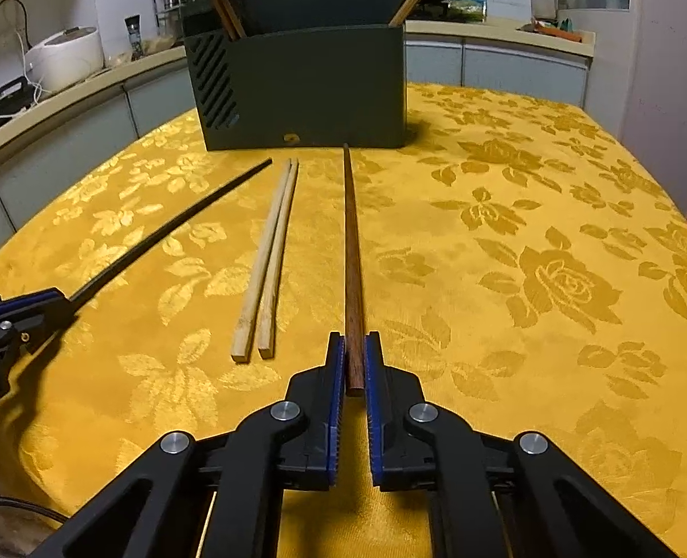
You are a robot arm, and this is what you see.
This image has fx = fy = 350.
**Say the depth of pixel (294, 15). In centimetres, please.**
26.5cm

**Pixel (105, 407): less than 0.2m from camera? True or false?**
true

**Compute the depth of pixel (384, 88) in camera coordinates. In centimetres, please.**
26.6cm

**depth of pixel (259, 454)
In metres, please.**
0.064m

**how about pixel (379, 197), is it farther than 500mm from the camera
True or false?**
false

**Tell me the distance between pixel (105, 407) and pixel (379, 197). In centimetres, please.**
21.0cm

